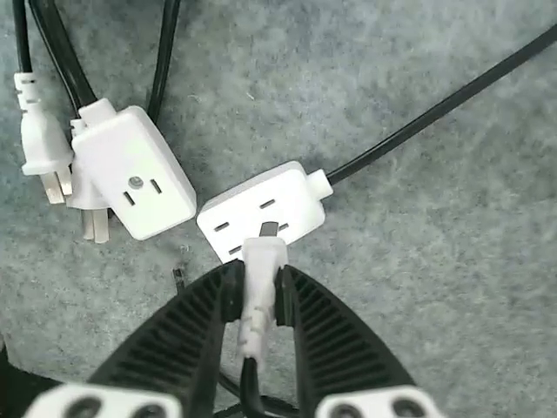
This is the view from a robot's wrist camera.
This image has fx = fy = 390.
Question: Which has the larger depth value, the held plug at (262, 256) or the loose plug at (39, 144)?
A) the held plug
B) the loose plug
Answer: B)

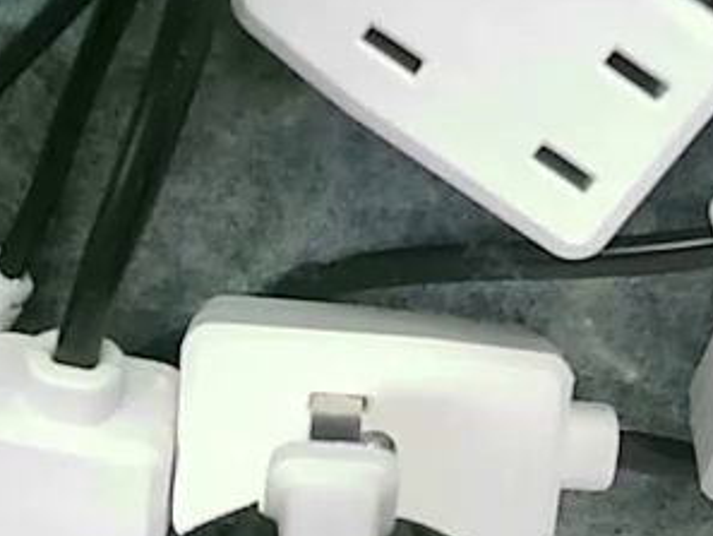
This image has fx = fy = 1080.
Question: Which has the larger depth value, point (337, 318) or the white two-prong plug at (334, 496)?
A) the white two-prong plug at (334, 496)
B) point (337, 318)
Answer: B)

